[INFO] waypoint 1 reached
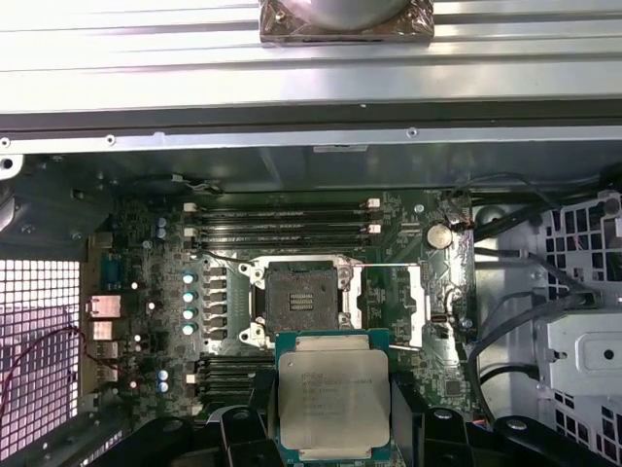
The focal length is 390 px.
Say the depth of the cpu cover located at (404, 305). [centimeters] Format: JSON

{"value_cm": 31.4}

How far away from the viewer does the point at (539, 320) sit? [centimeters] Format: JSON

{"value_cm": 24.0}

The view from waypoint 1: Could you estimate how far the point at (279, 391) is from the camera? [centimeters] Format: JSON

{"value_cm": 14.9}

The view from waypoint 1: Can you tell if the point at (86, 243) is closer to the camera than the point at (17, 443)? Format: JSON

{"value": false}

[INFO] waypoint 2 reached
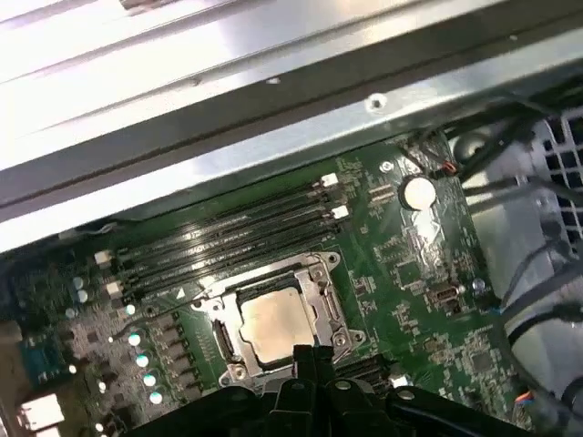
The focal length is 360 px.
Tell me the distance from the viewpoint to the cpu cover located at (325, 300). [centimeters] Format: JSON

{"value_cm": 23.3}

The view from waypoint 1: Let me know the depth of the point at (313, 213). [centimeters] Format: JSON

{"value_cm": 32.0}

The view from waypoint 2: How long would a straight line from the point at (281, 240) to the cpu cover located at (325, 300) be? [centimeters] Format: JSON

{"value_cm": 4.8}

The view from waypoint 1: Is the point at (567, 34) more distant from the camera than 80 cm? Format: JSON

{"value": false}

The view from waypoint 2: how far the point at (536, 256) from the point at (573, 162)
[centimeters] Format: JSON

{"value_cm": 7.0}

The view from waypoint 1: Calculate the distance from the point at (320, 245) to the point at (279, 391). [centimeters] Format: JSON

{"value_cm": 17.7}

